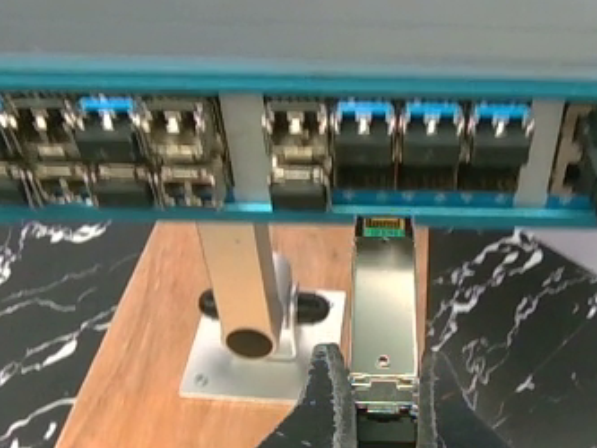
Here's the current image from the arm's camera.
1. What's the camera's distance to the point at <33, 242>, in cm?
60.1 centimeters
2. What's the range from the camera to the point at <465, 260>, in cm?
55.9 centimeters
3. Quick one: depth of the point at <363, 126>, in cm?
14.9 centimeters
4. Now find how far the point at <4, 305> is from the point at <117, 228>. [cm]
10.6 centimeters
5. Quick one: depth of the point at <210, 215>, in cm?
17.8 centimeters
